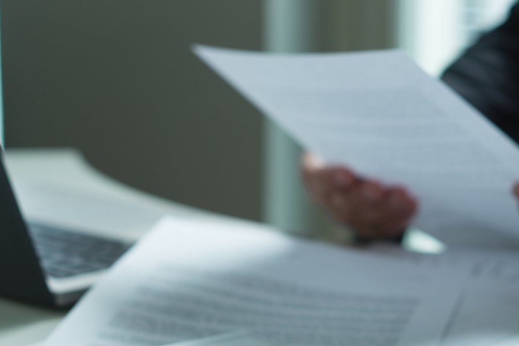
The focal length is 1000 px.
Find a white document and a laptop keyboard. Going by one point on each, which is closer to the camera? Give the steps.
White document: pixel (256, 297), depth ≈ 70.8 cm
Laptop keyboard: pixel (72, 250), depth ≈ 80.1 cm
Comparison: 70.8 < 80.1
Closer: white document
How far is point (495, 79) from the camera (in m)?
1.121
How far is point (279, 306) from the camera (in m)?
0.695
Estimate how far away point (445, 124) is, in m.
0.731
